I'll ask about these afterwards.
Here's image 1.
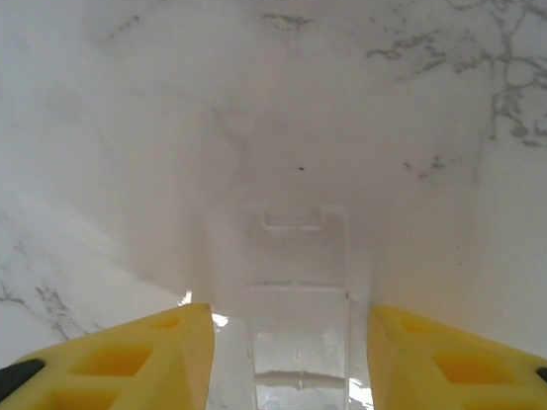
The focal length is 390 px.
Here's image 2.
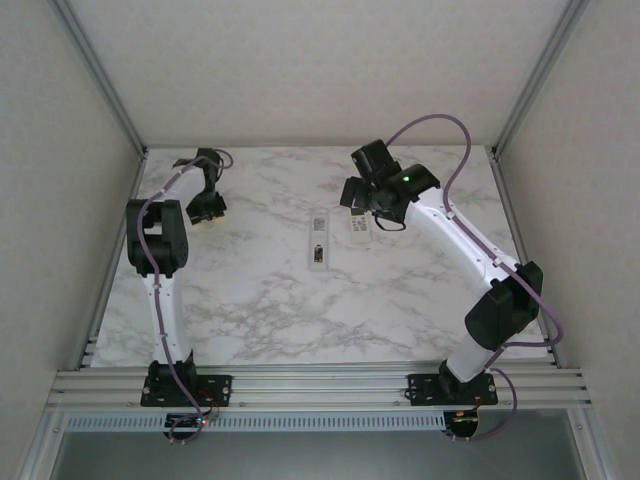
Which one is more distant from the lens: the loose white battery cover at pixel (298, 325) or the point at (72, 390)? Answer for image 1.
The loose white battery cover at pixel (298, 325).
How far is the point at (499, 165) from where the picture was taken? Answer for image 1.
76mm.
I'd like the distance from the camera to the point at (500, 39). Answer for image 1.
69mm.
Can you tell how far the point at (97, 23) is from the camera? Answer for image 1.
84mm.
